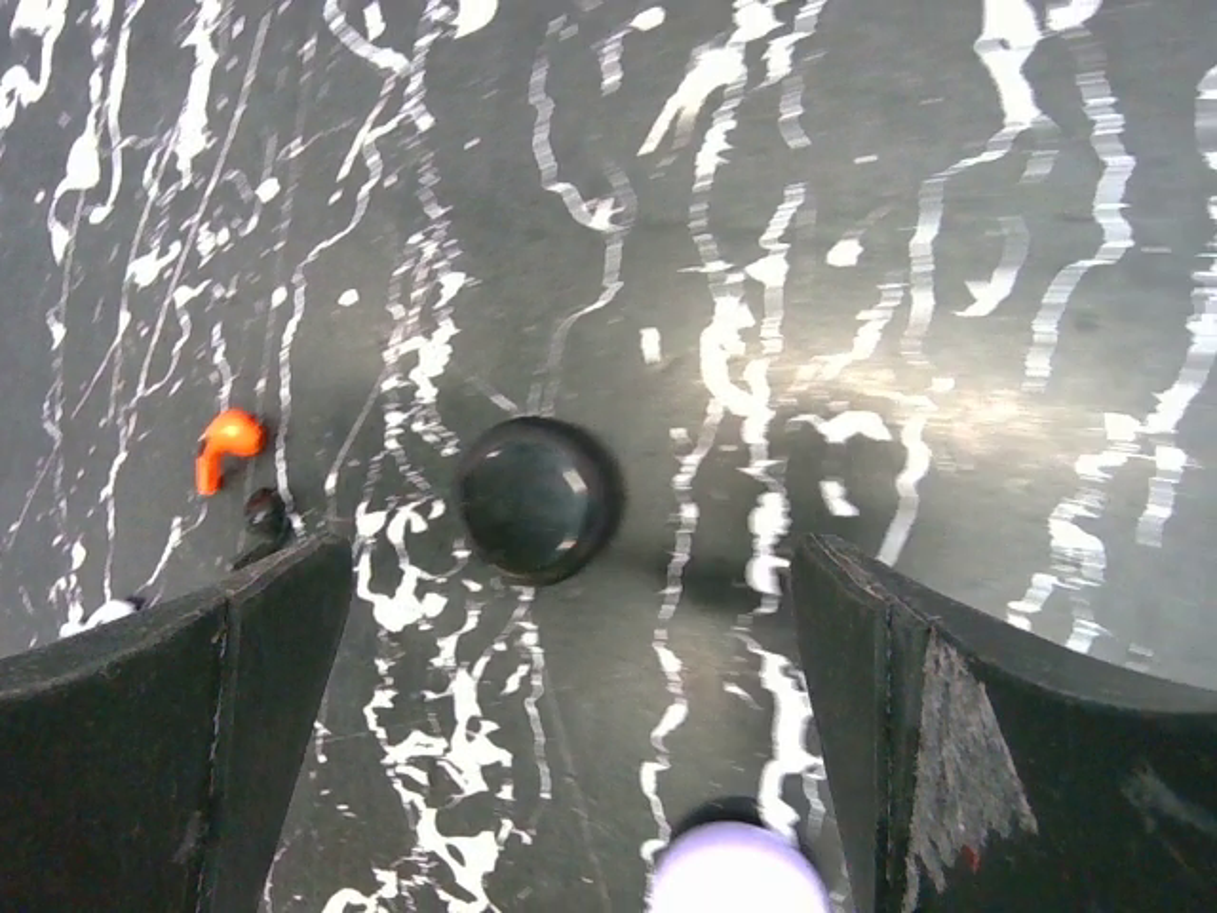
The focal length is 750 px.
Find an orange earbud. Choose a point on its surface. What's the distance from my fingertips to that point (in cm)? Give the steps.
Where the fingertips would meet: pixel (569, 548), depth ≈ 14.9 cm
Orange earbud: pixel (234, 432), depth ≈ 24.3 cm
Ahead = object depth - fingertip depth = 24.3 - 14.9 = 9.4 cm
Right of the fingertips ≈ -11.5 cm
Down from the fingertips ≈ -2.7 cm
Total distance = √(ahead² + right² + down²) = √(9.4² + (-11.5)² + (-2.7)²) = 15.1 cm
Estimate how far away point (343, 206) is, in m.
0.24
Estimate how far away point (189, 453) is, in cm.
26.2
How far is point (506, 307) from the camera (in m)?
0.23
